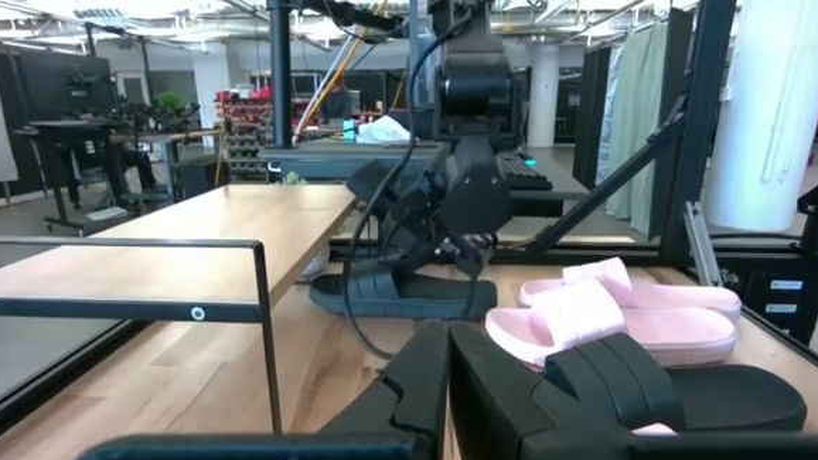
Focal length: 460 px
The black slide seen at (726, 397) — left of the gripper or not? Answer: no
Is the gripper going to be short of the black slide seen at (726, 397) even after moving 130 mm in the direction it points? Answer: yes
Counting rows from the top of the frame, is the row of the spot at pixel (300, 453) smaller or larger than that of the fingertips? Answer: larger
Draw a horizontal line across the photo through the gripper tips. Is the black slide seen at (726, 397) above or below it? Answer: below
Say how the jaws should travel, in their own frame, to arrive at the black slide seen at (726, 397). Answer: right: 253 mm; down: 177 mm; forward: 215 mm
